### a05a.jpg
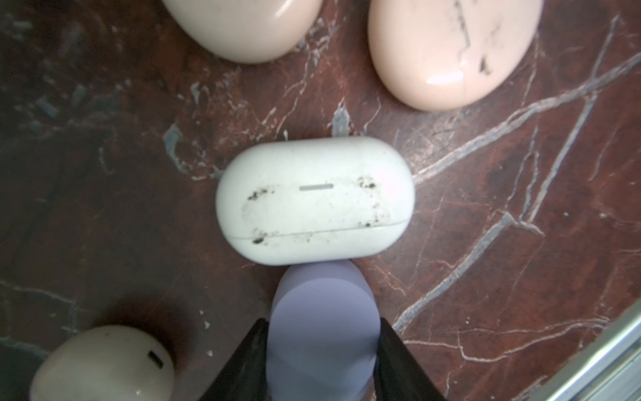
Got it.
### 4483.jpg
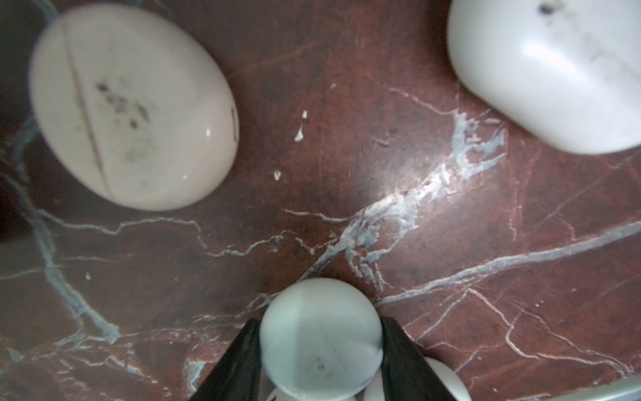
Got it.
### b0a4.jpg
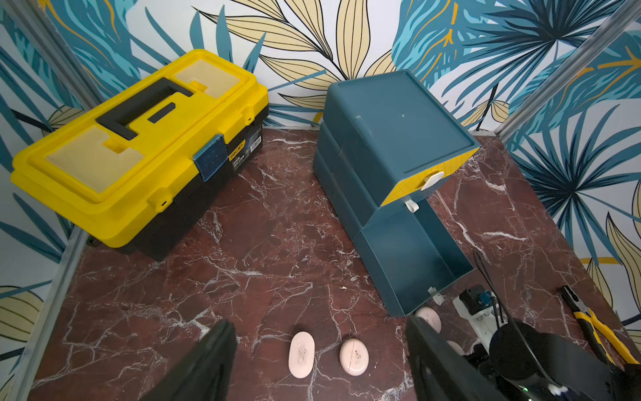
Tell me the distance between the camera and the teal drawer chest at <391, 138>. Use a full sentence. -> Relative to the camera, the teal drawer chest at <391, 138> sits at a depth of 0.344 m.
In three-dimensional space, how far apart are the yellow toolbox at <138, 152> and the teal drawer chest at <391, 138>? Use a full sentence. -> The direct distance between the yellow toolbox at <138, 152> and the teal drawer chest at <391, 138> works out to 0.364 m.
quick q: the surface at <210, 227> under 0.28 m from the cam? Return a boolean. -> False
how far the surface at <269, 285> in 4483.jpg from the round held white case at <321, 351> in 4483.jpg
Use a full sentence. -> The estimated distance from the round held white case at <321, 351> in 4483.jpg to the surface at <269, 285> in 4483.jpg is 0.031 m.
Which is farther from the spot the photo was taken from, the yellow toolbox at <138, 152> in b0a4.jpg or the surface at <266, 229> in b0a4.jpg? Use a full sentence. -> When the yellow toolbox at <138, 152> in b0a4.jpg and the surface at <266, 229> in b0a4.jpg are compared by camera distance, the farther is the surface at <266, 229> in b0a4.jpg.
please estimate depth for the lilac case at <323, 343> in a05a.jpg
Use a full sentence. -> The range from the camera to the lilac case at <323, 343> in a05a.jpg is 0.080 m.
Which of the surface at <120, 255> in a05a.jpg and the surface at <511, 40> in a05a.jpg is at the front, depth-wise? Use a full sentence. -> The surface at <120, 255> in a05a.jpg and the surface at <511, 40> in a05a.jpg differ in depth, and the closer of them is the surface at <511, 40> in a05a.jpg.
